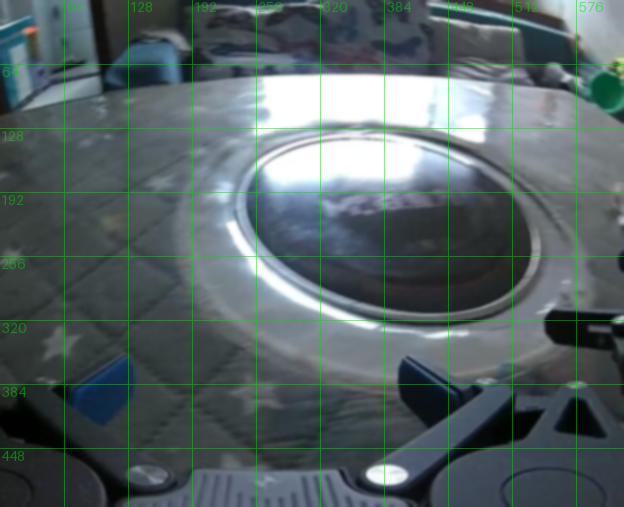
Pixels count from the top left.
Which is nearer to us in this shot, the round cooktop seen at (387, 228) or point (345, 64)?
The round cooktop seen at (387, 228)

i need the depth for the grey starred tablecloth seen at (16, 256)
22.5cm

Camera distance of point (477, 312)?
21.9cm

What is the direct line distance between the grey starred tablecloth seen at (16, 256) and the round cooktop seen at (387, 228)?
25.5cm

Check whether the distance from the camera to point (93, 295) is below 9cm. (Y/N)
N

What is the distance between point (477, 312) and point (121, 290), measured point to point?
20.0cm

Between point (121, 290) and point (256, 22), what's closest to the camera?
Point (121, 290)

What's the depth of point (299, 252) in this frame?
24.9cm

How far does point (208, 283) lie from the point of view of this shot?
22.3cm

